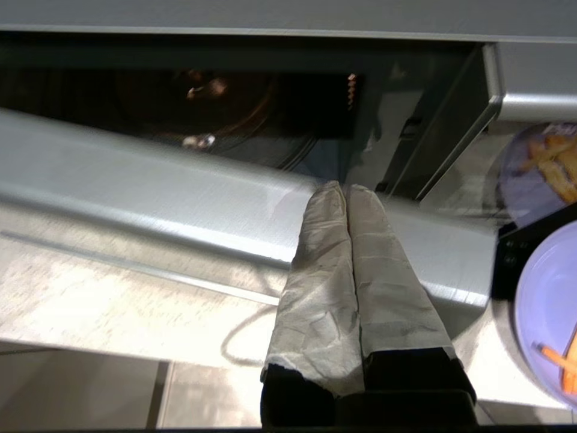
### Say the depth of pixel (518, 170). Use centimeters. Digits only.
20.7

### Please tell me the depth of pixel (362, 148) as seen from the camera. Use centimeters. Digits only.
25.7

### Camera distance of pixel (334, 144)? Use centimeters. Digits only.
39.4

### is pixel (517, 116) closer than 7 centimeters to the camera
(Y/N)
N.

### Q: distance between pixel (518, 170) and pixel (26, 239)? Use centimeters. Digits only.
46.7

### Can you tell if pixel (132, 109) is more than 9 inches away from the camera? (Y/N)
Y.

